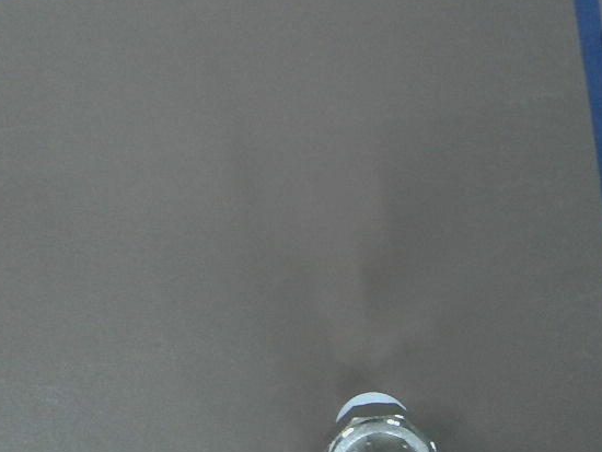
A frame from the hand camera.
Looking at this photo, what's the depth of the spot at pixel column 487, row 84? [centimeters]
~21.0 cm.
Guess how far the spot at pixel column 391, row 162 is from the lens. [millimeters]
~214 mm.
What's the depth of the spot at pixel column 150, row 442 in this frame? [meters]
~0.228 m.
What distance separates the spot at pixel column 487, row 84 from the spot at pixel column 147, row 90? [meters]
~0.144 m.
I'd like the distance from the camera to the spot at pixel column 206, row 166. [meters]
~0.218 m.
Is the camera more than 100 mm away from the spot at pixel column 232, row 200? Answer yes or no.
Yes.
